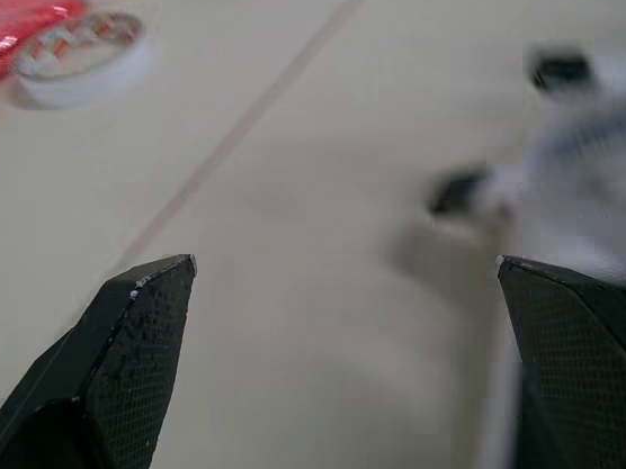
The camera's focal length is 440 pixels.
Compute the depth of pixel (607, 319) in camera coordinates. Looks like 65 mm.
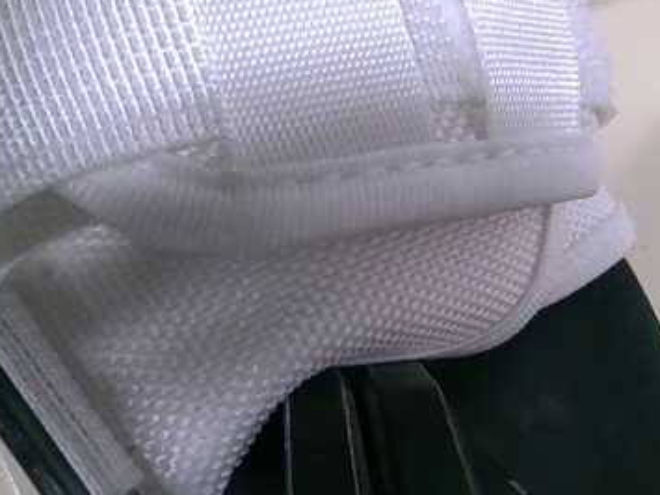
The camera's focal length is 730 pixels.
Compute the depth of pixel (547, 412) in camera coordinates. Looks like 103 mm.
